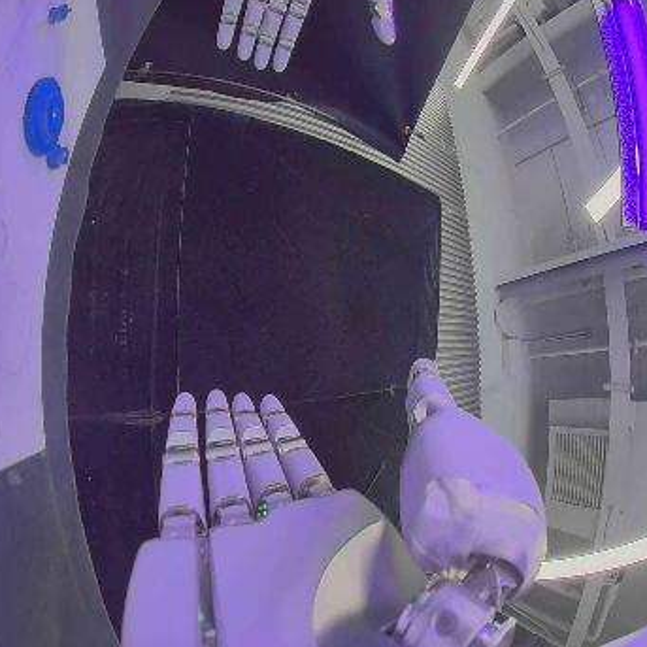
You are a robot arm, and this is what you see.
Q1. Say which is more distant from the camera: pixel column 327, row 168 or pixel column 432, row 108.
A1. It's pixel column 432, row 108.

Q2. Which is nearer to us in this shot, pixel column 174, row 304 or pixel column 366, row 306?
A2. It's pixel column 174, row 304.

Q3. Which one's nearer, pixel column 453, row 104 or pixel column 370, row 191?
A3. It's pixel column 370, row 191.

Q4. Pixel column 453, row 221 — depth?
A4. Somewhere near 51.0 inches.

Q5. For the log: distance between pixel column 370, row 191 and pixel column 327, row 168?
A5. My estimate is 7.8 inches.

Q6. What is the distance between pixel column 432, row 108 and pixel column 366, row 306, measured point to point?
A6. Around 52.1 inches.

